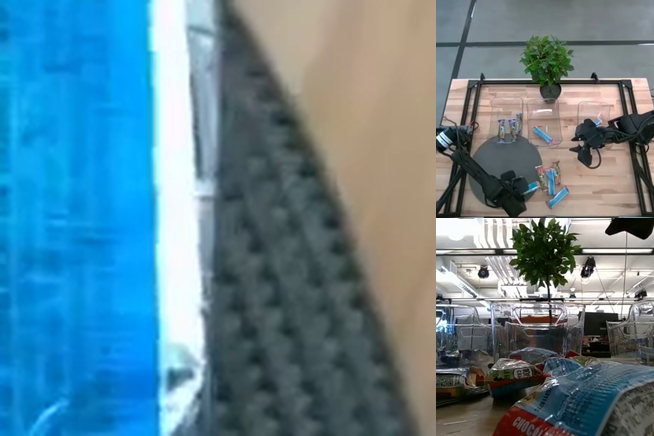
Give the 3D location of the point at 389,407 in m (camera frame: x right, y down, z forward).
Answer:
(0.021, 0.024, 0.128)

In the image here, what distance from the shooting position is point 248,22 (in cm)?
13.0

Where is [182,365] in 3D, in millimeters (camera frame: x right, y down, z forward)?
(-4, 15, 103)

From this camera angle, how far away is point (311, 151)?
0.423ft

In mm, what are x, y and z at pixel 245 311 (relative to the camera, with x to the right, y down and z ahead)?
(3, 12, 124)

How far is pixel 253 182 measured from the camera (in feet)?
0.413

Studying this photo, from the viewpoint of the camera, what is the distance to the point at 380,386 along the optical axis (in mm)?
128

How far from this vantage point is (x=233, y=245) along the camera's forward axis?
0.124 m

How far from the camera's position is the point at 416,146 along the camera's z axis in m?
0.135

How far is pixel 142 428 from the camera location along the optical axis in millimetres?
100

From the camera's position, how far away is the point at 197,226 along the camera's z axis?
0.106 metres

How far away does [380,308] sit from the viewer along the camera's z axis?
0.131 metres
